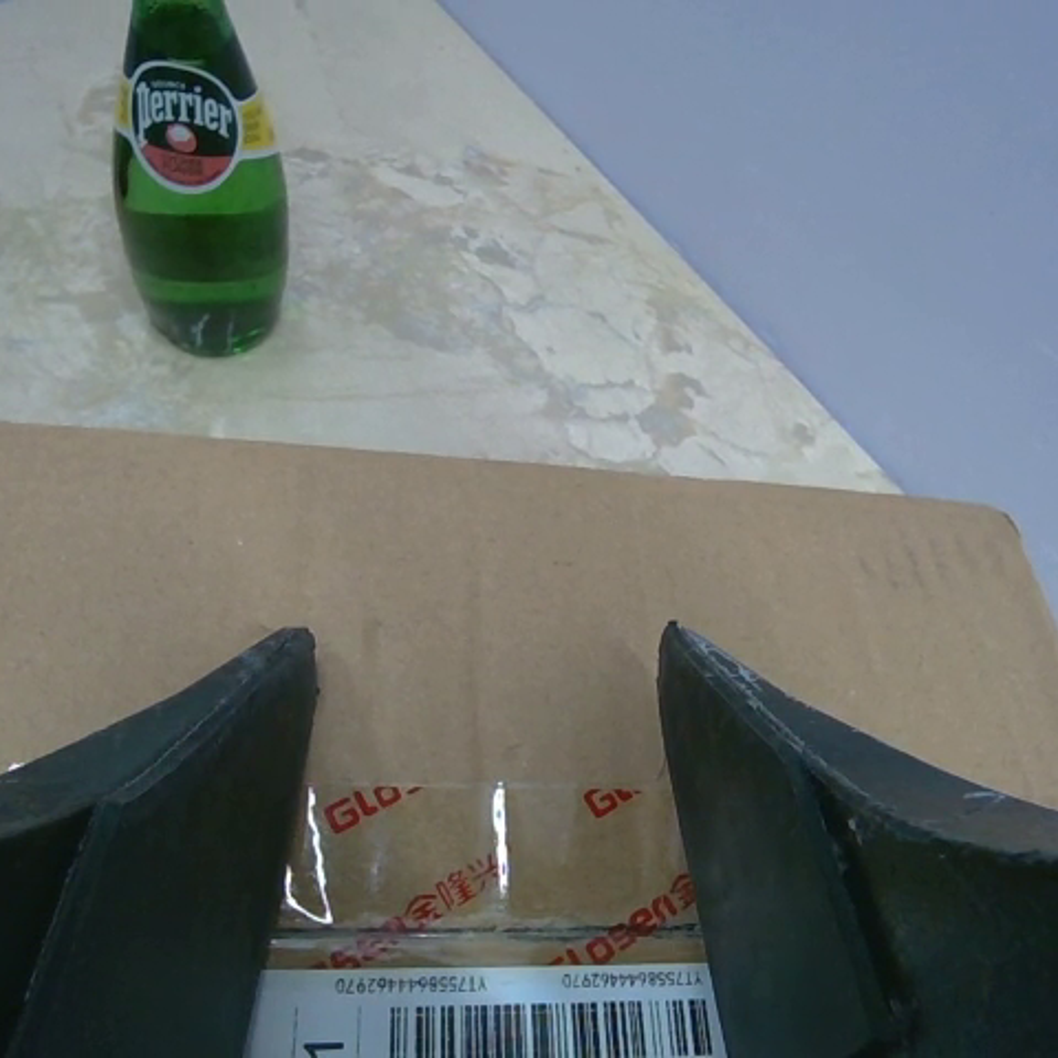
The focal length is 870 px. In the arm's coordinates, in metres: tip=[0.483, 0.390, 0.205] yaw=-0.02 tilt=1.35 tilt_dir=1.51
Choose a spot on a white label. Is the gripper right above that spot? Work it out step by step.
White label: pixel (490, 1021)
Going straight down, the gripper lands at: (472, 654)
Error right in the image: about 0.002 m
Error up in the image: about -0.057 m
Image right, in the arm's axes = (cos(yaw), sin(yaw)) = (cos(-0.02), sin(-0.02)) = (1.000, -0.020)
Image up, in the arm's axes = (-sin(yaw), cos(yaw)) = (0.020, 1.000)
Move = error right * image right + error up * image up = 0.002 * (1.000, -0.020) + (-0.057) * (0.020, 1.000) = (0.001, -0.057) m
Goal = tip + move = (0.483, 0.390) + (0.001, -0.057) = (0.484, 0.333) m
Distance to move = sqrt(0.001^2 + (-0.057)^2) = 0.057 m
Lined up (within 0.02 m)? 0.057 >= 0.02, so no
